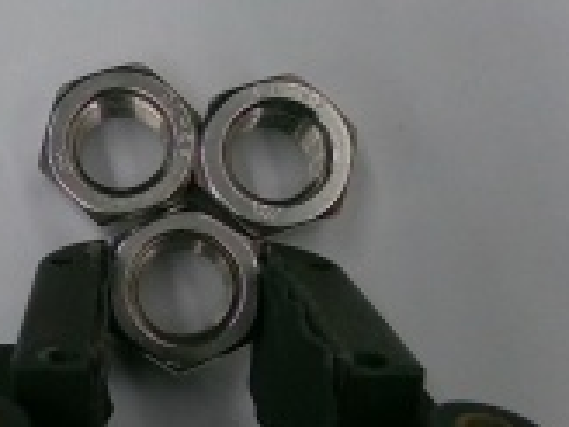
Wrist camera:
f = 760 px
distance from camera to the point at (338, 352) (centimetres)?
Roughly 7.4 centimetres.
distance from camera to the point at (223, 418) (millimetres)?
The depth is 113 millimetres.
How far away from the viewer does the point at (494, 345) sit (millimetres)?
Maybe 122 millimetres.
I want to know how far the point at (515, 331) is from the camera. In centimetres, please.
That's 12.3 centimetres.
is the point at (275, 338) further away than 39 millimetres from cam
yes
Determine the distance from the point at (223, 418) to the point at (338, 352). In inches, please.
Around 1.8 inches.
